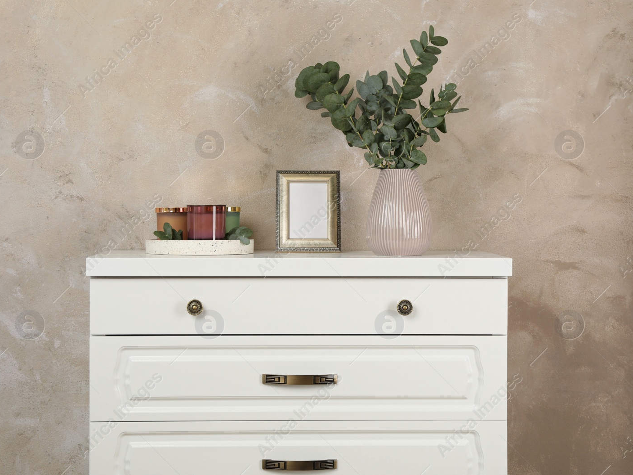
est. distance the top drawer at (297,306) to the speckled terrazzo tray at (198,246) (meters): 0.25
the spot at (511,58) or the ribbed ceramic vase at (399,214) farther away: spot at (511,58)
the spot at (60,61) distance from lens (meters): 1.33
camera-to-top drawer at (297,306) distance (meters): 1.04
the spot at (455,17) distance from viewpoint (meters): 1.35
